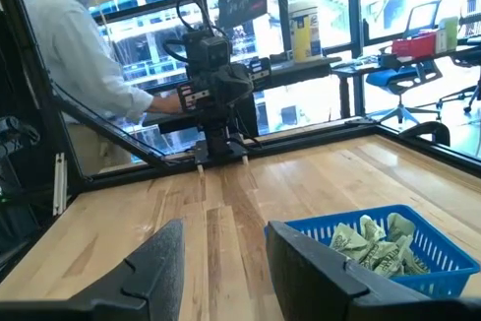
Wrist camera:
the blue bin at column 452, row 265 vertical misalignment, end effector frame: 10.5 cm down
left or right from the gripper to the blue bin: right
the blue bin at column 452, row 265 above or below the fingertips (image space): below
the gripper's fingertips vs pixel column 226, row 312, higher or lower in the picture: higher
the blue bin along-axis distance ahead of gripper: 12.6 cm
